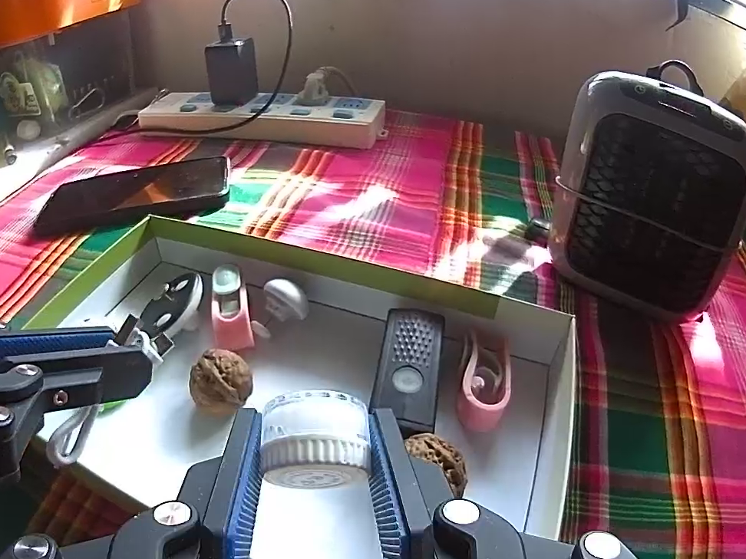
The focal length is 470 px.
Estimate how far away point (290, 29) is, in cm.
50.9
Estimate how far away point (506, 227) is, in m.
0.313
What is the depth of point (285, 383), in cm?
21.8
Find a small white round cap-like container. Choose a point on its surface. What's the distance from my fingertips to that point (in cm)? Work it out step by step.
Where the fingertips would meet: pixel (313, 434), depth ~ 12.9 cm
Small white round cap-like container: pixel (315, 435), depth ~ 10.3 cm
Ahead = object depth - fingertip depth = 10.3 - 12.9 = -2.6 cm
Right of the fingertips ~ 0.0 cm
Down from the fingertips ~ -0.7 cm
Total distance = sqrt(ahead**2 + right**2 + down**2) = sqrt((-2.6)**2 + 0.0**2 + (-0.7)**2) = 2.7 cm
